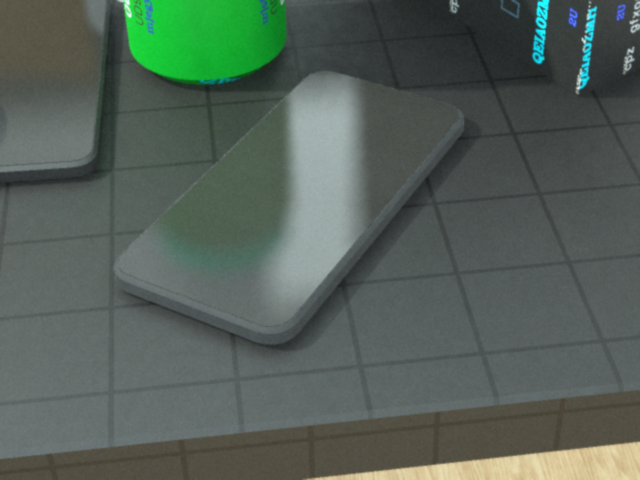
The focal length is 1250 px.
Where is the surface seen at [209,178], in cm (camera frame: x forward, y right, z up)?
(48.3, -4.3, 2.4)

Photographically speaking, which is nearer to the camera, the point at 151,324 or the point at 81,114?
the point at 151,324

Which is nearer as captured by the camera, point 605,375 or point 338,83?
point 605,375

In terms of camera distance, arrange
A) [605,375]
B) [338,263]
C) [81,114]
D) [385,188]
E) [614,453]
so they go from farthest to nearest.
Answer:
[614,453] > [81,114] > [385,188] > [338,263] > [605,375]

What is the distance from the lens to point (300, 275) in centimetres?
43.8

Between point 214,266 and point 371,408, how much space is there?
3.22 inches

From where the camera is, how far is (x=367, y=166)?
48.7 centimetres

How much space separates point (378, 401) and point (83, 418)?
94 millimetres

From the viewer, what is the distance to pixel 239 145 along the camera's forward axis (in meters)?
0.500

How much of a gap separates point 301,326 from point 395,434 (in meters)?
0.050

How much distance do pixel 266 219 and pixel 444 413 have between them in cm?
10.6

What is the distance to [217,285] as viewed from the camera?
43.5 cm

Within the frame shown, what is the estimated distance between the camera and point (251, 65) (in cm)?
54.5

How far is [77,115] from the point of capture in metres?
0.519

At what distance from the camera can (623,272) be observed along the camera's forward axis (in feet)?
1.471

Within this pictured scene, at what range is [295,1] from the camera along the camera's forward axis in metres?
0.606

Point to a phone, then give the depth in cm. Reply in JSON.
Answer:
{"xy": [290, 207], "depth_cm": 46.8}

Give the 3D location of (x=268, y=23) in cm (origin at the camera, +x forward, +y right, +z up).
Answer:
(54.1, -2.2, 9.3)
